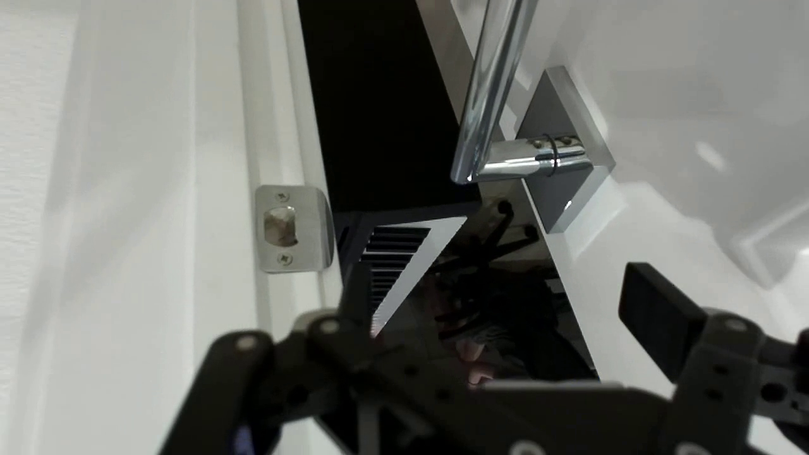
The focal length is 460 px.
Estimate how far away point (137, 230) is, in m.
0.223
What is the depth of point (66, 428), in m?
0.182
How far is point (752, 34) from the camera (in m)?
0.159
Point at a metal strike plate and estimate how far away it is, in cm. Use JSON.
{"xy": [293, 212], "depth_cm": 24.6}
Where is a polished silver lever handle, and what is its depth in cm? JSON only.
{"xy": [487, 160], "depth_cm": 24.5}
